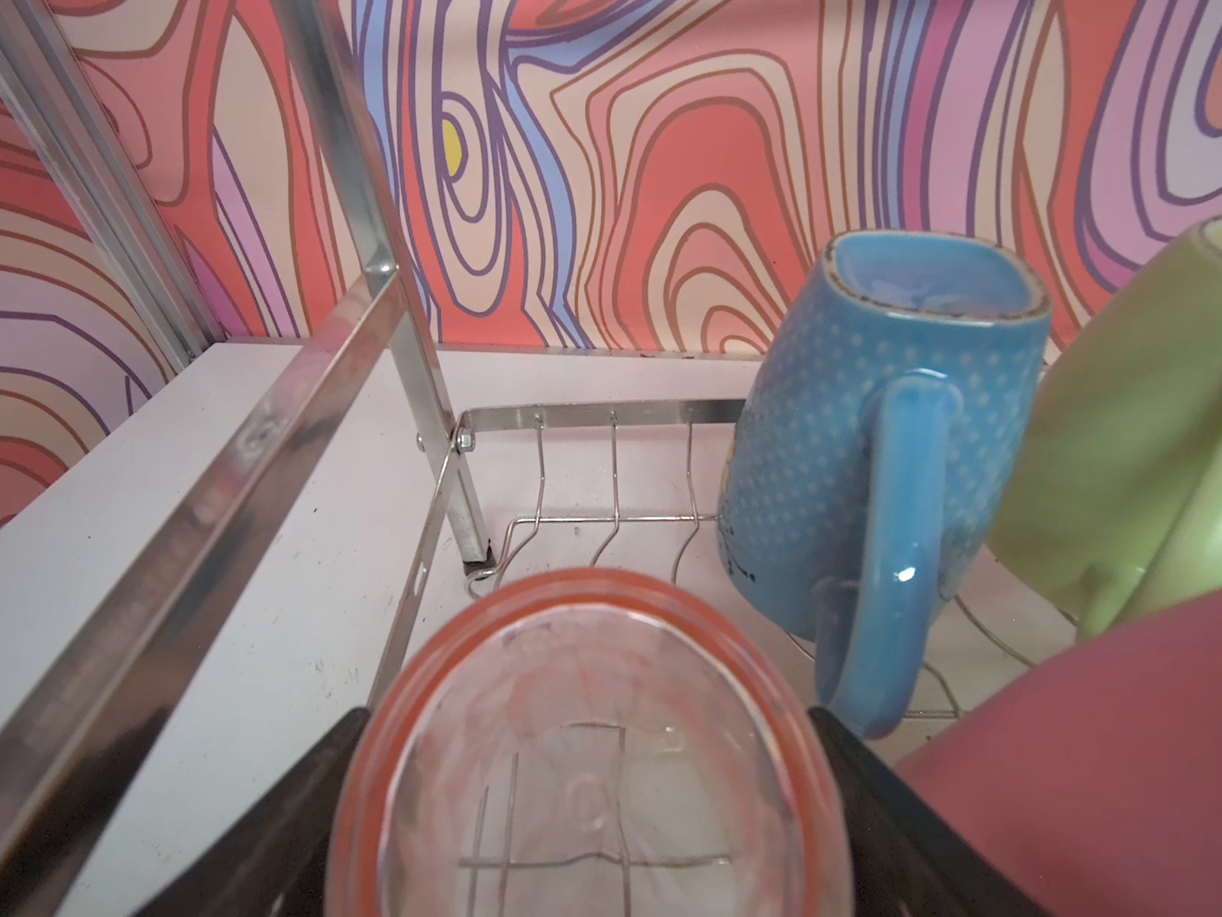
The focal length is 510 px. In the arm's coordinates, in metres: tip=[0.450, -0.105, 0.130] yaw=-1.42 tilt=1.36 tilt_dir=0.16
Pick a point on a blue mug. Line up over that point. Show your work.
Blue mug: pixel (865, 444)
Where the gripper would land: (586, 916)
Offset right in the image ≈ 0.076 m
Offset up in the image ≈ 0.065 m
Image right, in the arm's axes = (cos(yaw), sin(yaw)) = (cos(-1.42), sin(-1.42)) = (0.150, -0.989)
Image up, in the arm's axes = (-sin(yaw), cos(yaw)) = (0.989, 0.150)
Move = offset right × image right + offset up × image up = 0.076 × (0.150, -0.989) + 0.065 × (0.989, 0.150) = (0.076, -0.065) m
Target = tip + move = (0.450, -0.105) + (0.076, -0.065) = (0.526, -0.170) m
Length of the move = √(0.076² + (-0.065)²) = 0.100 m
Lined up already (within 0.02 m)? 0.100 ≥ 0.02, so no
